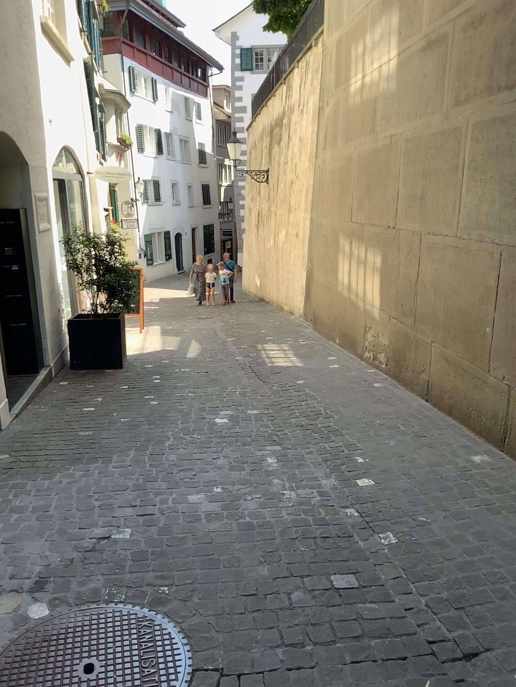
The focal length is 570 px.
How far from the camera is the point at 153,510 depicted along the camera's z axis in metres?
3.16

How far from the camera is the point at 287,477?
3.62 metres

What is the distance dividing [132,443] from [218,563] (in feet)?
5.60

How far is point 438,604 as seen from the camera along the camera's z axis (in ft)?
7.82

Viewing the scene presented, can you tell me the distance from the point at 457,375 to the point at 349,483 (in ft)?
4.86

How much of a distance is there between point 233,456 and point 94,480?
944mm

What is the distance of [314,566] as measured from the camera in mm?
2660

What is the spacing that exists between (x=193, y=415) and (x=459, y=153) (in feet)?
9.67

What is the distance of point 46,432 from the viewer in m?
4.39

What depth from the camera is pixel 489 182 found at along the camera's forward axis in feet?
12.6

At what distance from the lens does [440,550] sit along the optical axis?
108 inches

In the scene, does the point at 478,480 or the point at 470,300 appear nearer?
the point at 478,480

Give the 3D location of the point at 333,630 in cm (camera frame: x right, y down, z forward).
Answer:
(29, 113, 223)

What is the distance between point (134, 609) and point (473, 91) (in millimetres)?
3955

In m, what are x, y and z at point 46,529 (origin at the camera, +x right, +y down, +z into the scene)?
(-1.10, 0.97, 2.96)

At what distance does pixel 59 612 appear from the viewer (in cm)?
233

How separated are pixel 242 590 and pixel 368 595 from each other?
0.54 m

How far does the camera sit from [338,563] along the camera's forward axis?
2.68 metres

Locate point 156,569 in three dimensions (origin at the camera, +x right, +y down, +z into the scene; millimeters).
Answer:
(-473, 1044, 2623)
